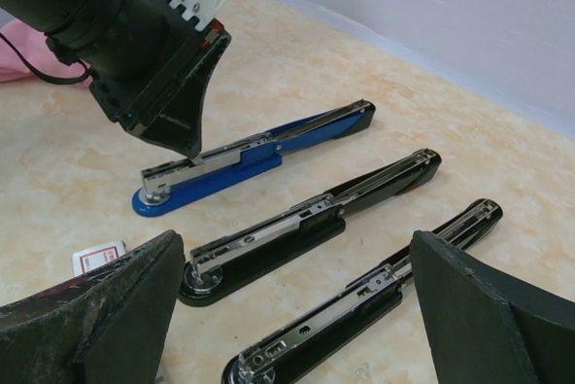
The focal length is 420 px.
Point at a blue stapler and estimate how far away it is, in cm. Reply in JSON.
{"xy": [178, 183], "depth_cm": 38.2}
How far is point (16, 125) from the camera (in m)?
0.446
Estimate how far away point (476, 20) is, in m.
0.590
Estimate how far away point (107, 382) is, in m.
0.091
